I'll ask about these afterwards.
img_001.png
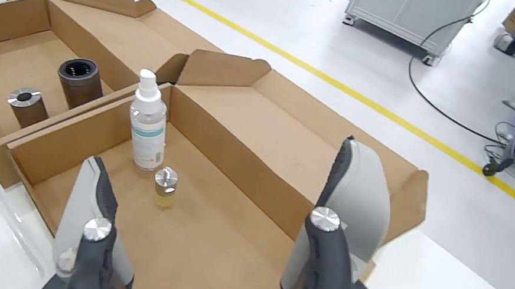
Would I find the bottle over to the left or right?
Left
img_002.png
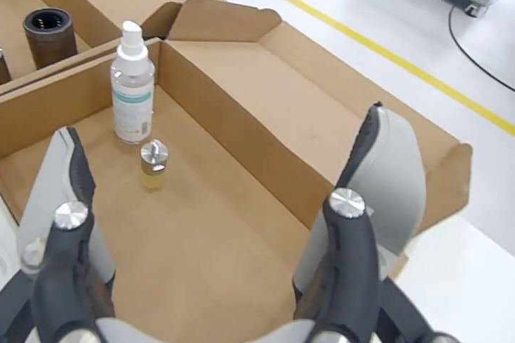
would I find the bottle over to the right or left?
Left
